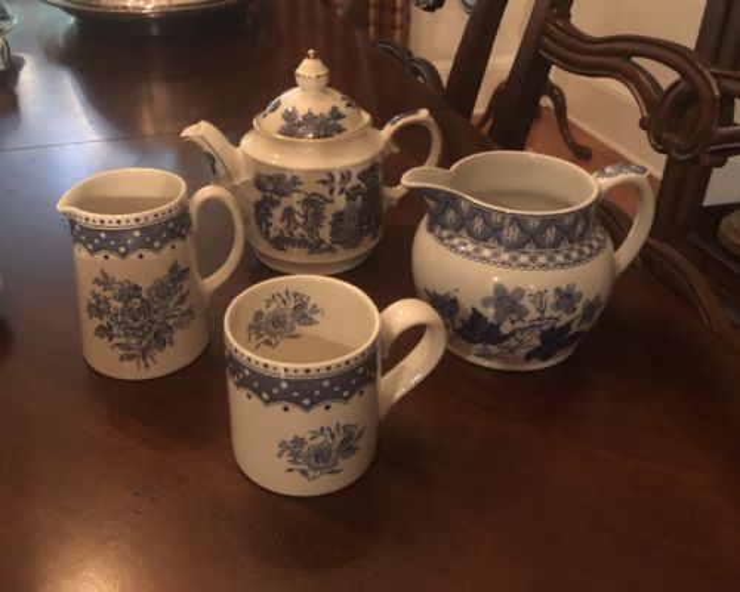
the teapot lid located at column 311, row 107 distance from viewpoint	95.6 centimetres
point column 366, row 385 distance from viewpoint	76.8 centimetres
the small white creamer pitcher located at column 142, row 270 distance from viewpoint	84.1 centimetres
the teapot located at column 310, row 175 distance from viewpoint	93.8 centimetres
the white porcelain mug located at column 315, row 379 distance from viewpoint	74.5 centimetres
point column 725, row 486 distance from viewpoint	80.1 centimetres
